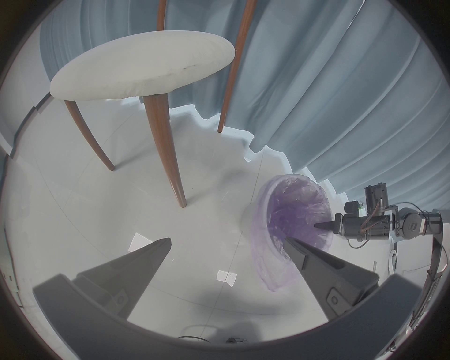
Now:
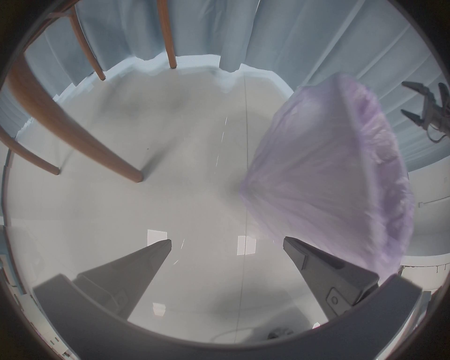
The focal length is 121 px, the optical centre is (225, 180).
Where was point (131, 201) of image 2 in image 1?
[173, 216]
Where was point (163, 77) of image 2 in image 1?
[210, 135]
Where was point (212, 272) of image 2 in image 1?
[208, 274]
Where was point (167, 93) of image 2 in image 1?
[211, 153]
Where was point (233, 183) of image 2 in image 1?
[236, 225]
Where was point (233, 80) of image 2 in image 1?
[255, 156]
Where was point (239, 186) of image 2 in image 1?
[238, 227]
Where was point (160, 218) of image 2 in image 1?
[188, 231]
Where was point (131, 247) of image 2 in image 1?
hidden
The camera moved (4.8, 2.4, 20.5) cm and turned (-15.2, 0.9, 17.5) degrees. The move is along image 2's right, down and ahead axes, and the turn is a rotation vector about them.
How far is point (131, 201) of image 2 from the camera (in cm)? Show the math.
Same point in image 1: (173, 216)
Lens distortion: too large to triangulate
Depth ≈ 23.1 cm
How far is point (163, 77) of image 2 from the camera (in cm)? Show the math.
Same point in image 1: (210, 135)
Lens distortion: too large to triangulate
Depth ≈ 30.7 cm
